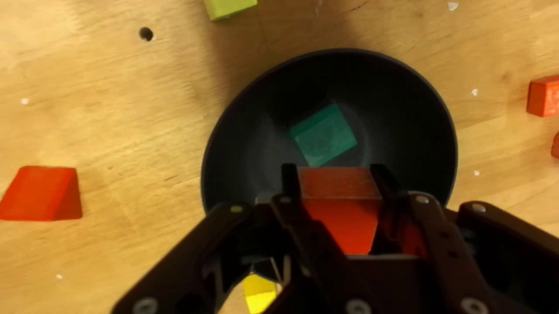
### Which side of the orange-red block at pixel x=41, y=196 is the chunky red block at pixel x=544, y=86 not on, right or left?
left

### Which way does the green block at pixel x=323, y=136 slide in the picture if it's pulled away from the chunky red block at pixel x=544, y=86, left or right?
left

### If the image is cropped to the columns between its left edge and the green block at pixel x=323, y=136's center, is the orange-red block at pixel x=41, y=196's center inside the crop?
yes

